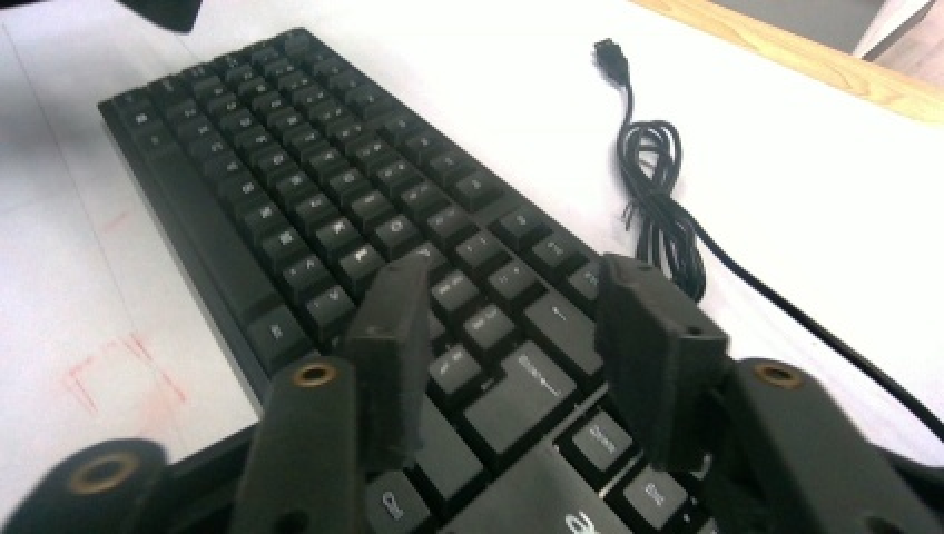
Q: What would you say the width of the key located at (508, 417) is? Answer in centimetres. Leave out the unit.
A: 1.9
